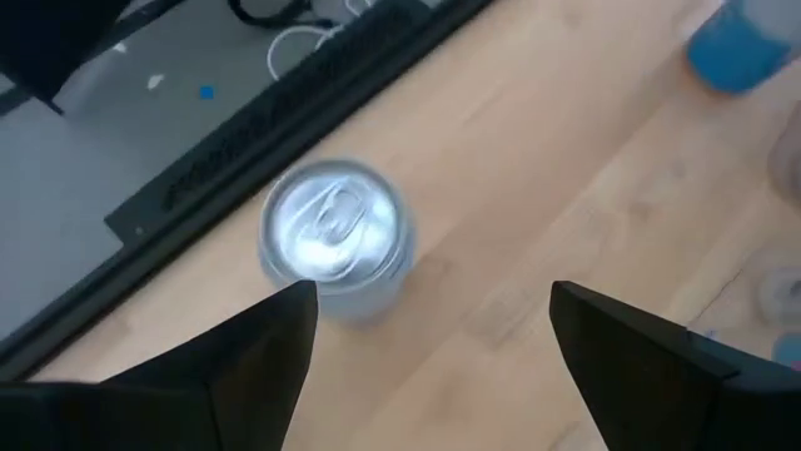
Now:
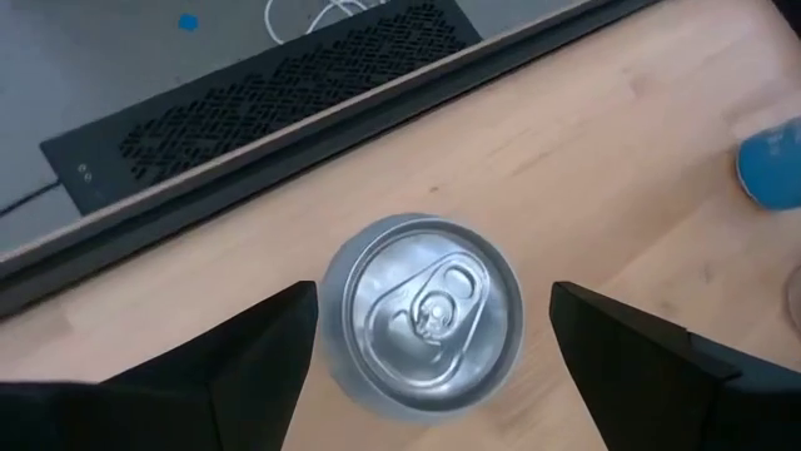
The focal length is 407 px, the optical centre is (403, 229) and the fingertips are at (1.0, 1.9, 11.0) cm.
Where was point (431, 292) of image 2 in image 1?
[326, 211]
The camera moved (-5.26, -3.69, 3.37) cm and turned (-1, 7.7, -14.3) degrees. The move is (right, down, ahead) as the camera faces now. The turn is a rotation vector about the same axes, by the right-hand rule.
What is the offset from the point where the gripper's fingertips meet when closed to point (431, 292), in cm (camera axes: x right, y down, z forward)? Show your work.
Match in image 1: (326, 211)
Lens distortion: small
With the camera's turn undone = (326, 211) rotated by (1, -7.7, 14.3) degrees = (276, 177)
Parallax in x = 276 − 431 = -155 px
Pixels from centre = 276 − 403 = -127 px
Depth = (focal length × move right − pixels from centre × move ahead) ÷ parallax = (407 × (-5.26) − (-127) × 3.37) ÷ (-155) = (-2140.82 − (-427.99)) ÷ (-155) = -1712.83 ÷ (-155) = 11.1 cm
Right of the camera = (x − centre x) × depth ÷ focal length = (431 − 403) × 11.1 ÷ 407 = 0.8 cm
Down from the camera = (y − centre y) × depth ÷ focal length = (292 − 229) × 11.1 ÷ 407 = 1.7 cm
Offset = (right, down, depth) − fingertips = (0.8, 1.7, 11.1) − (1.0, 1.9, 11.0) = (-0.2, -0.2, 0.1) cm
Is that point where the fingertips would close? yes
